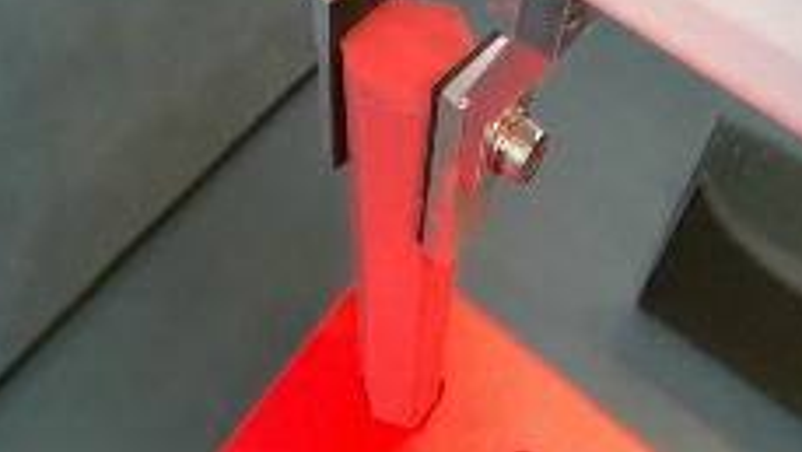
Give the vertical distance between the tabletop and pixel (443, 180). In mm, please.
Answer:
169 mm
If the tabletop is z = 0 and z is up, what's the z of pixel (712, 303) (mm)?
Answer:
27 mm
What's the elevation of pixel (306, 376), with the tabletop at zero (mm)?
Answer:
48 mm
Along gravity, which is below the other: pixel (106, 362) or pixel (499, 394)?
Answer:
pixel (106, 362)
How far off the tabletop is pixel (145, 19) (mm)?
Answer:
66 mm
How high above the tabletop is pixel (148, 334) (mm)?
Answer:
0 mm
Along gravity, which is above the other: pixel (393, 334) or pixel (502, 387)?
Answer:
pixel (393, 334)
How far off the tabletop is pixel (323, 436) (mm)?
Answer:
48 mm
